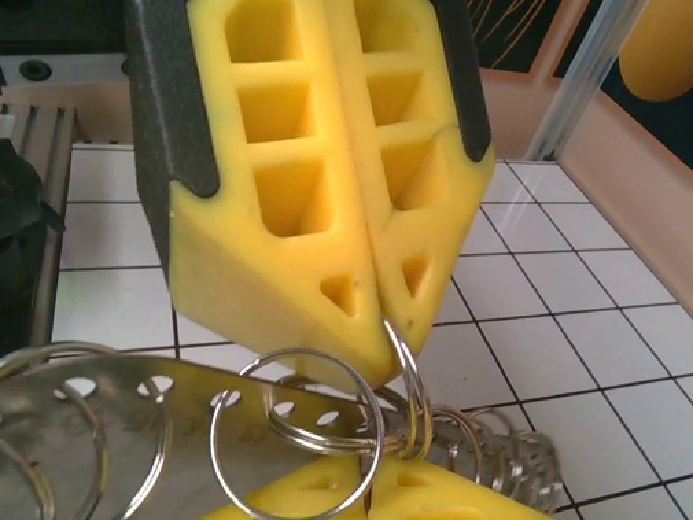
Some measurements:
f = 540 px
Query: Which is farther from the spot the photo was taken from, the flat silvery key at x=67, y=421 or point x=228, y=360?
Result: Point x=228, y=360
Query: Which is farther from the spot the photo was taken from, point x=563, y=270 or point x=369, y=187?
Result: Point x=563, y=270
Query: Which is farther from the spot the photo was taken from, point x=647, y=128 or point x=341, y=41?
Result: Point x=647, y=128
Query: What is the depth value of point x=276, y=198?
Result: 7.9cm
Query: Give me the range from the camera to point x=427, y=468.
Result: 8.0cm
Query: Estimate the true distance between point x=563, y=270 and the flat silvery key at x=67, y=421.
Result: 66.4cm
